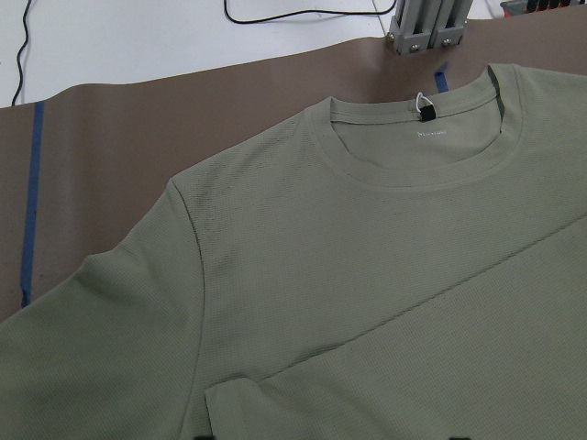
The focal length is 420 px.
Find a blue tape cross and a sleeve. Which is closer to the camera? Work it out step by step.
Blue tape cross: pixel (39, 105), depth: about 43.3 cm
Sleeve: pixel (98, 357), depth: about 32.9 cm
Depths: 32.9 < 43.3
Answer: sleeve
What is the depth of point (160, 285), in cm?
34.9
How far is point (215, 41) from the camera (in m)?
0.596
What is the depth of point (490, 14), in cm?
59.0
